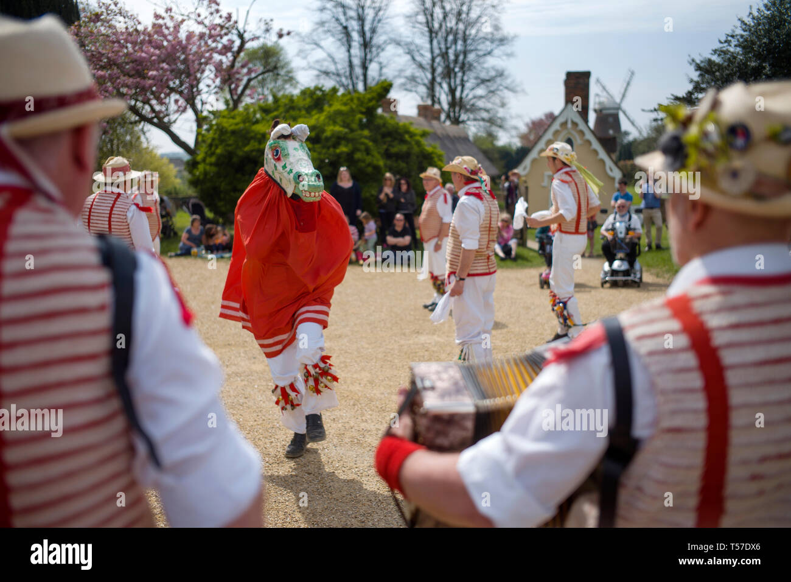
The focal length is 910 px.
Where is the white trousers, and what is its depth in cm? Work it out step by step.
Position in the image: (293, 374)
Opposite edges: (300, 433), (302, 323)
Apparent span = sqrt((302 - 300)^2 + (433 - 323)^2) = 110 px
Actual span ≈ 58.2 cm
Distance = focal length * actual span / apparent span = 910 * 58.2 / 110 = 481.5 cm
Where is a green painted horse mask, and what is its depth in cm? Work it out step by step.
Position in the image: (292, 162)
Opposite edges: (274, 120), (309, 201)
Apparent span = sqrt((309 - 274)^2 + (201 - 120)^2) = 88 px
Actual span ≈ 45.4 cm
Distance = focal length * actual span / apparent span = 910 * 45.4 / 88 = 469.5 cm
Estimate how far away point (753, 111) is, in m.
2.443
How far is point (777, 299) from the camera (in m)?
2.436
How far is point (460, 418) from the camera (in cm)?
268.2
